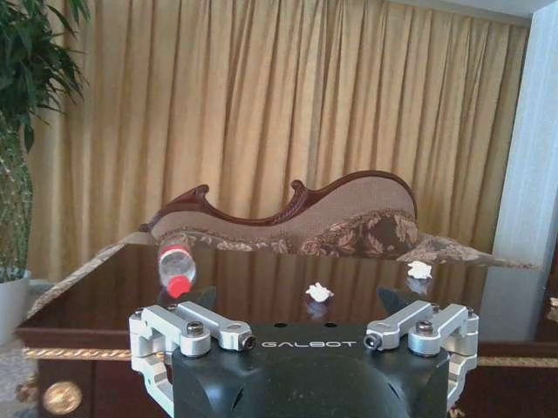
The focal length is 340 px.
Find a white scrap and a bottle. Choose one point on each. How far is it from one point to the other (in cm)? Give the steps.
White scrap: at (319, 293), depth: about 60.4 cm
Bottle: at (177, 266), depth: about 58.3 cm
Gap in the image plane: about 24.9 cm
Depth gap = 60.4 - 58.3 = 2.1 cm
Straight-line distance = sqrt(gap in the image plane^2 + depth gap^2) = sqrt(24.9^2 + 2.1^2) = 25.0 cm
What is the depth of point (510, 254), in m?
2.317
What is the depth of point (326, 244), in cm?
186.2
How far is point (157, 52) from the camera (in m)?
2.344
